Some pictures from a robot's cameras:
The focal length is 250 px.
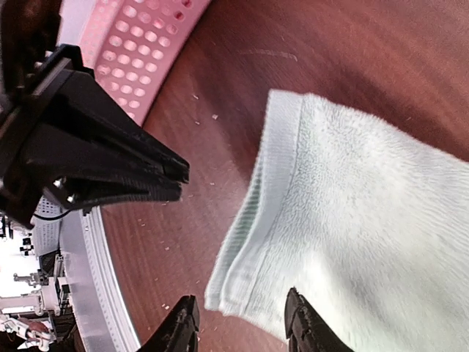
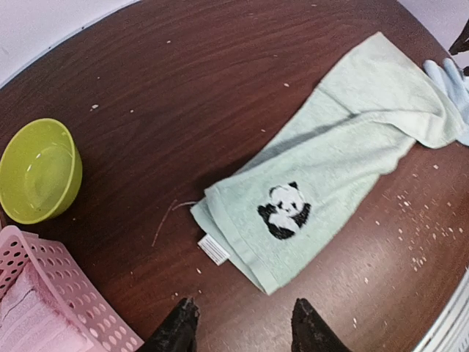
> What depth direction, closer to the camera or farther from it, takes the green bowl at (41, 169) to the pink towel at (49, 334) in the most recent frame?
Closer
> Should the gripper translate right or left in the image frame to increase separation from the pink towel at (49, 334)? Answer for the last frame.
Right
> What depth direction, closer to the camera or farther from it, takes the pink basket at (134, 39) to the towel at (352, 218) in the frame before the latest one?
Closer
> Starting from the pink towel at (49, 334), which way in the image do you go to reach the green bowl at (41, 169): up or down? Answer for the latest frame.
Up
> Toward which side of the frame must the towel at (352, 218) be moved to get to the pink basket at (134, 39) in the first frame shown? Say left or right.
Left
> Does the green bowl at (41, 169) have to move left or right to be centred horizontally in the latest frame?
Right
